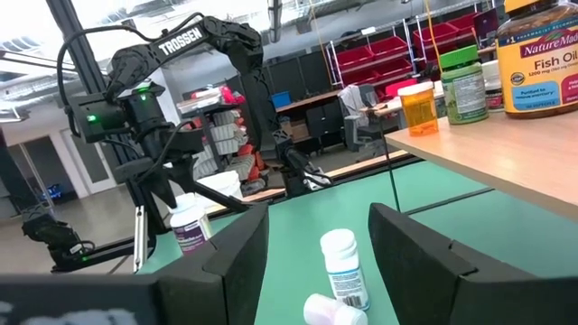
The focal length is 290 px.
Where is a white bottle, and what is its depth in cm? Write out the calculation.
Position in the image: (338, 240)
Edges: (329, 274), (360, 267)
Apparent span = sqrt((360 - 329)**2 + (274 - 267)**2) = 32 px
Actual span ~ 3.5 cm
Distance from the camera = focal length * actual span / apparent span = 290 * 3.5 / 32 = 31.7 cm
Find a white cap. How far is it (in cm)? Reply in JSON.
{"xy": [418, 88], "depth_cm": 38.8}
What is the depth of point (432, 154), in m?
0.315
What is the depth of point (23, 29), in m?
3.328
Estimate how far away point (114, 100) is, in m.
0.482
